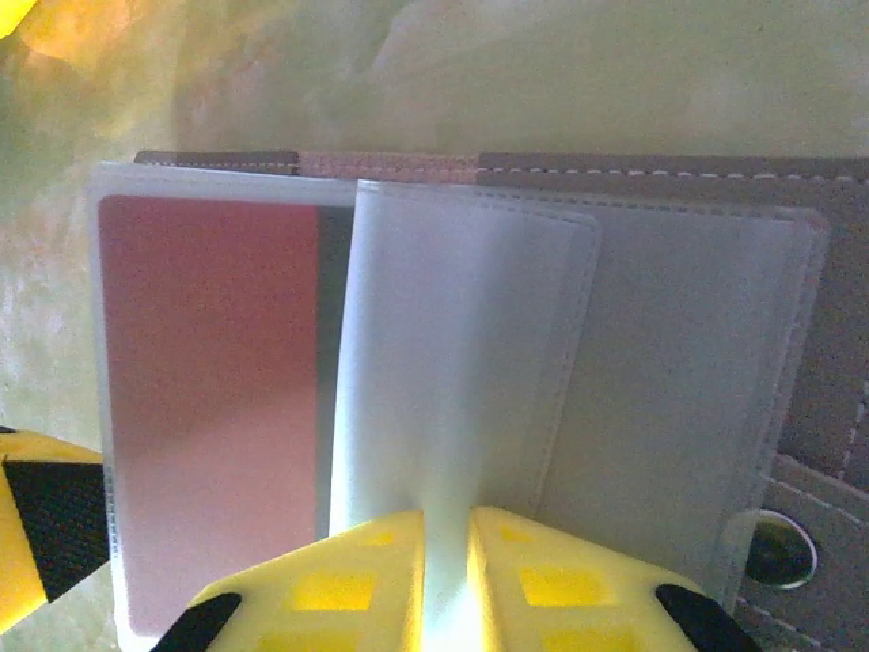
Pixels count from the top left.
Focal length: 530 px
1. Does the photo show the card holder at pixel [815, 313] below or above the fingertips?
above
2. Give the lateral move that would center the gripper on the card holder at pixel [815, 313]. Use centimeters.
4.7 cm right
